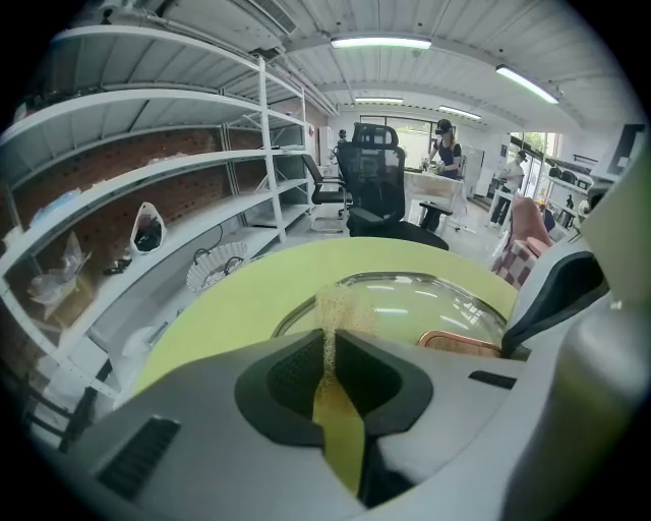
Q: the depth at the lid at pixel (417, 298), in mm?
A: 189mm.
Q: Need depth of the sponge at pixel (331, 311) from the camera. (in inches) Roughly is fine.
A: 5in.
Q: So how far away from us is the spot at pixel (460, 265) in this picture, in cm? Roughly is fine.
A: 24cm.
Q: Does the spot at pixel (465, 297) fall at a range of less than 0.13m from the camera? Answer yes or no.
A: No.
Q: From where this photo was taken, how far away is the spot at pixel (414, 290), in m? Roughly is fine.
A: 0.20m.
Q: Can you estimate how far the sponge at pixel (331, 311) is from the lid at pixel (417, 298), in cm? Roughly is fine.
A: 14cm.
